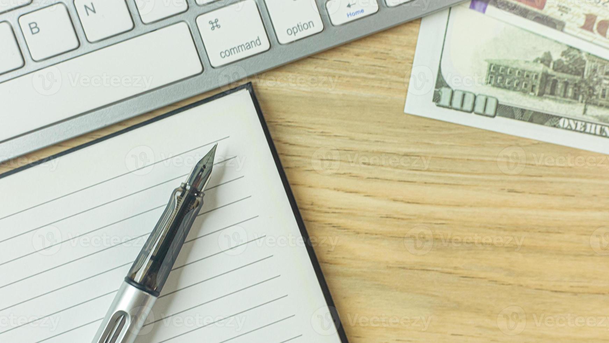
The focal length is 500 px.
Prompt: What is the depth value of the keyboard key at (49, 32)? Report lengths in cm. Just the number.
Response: 15.0

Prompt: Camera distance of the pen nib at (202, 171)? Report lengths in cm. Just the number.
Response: 15.3

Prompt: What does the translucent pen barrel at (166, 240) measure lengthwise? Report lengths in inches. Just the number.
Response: 1.3

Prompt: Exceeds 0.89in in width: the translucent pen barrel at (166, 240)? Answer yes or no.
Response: No

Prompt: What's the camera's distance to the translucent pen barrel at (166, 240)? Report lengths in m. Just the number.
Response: 0.148

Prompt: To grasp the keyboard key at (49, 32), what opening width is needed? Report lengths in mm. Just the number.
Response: 16

